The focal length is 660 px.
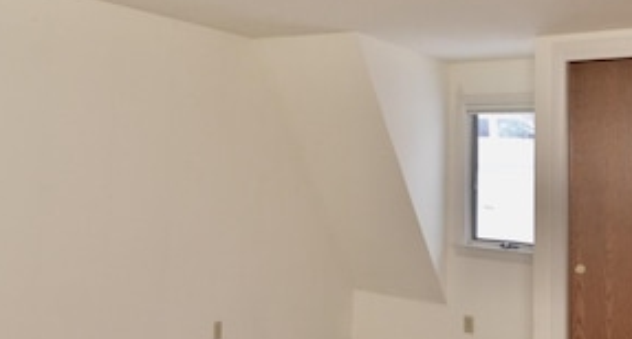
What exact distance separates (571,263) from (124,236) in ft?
7.29

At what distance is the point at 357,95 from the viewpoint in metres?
3.69

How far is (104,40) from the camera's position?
3000 millimetres

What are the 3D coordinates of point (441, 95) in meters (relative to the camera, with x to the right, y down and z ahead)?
(0.77, -0.46, 4.34)

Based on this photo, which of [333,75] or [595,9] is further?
[333,75]

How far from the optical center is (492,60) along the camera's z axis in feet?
14.1

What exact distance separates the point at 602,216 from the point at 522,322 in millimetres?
1078

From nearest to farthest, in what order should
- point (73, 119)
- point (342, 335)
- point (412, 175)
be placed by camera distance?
point (73, 119) < point (412, 175) < point (342, 335)

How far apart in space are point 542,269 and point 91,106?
7.76ft

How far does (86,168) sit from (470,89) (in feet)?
8.29

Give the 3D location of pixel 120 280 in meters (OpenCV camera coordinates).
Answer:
(-0.97, 0.55, 3.12)

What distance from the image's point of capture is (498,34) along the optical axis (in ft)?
11.4

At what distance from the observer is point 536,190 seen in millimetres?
3517

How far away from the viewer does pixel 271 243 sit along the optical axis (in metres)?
4.10

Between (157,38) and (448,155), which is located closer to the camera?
(157,38)

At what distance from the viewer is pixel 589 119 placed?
342cm

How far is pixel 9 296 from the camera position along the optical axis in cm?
263

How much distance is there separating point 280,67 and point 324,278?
157cm

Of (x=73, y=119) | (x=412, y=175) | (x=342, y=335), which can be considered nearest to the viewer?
(x=73, y=119)

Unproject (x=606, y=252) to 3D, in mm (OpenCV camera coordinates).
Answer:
(1379, 406, 3346)

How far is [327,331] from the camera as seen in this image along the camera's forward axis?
4.59m

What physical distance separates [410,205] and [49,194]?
2147 millimetres

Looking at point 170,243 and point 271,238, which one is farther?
point 271,238
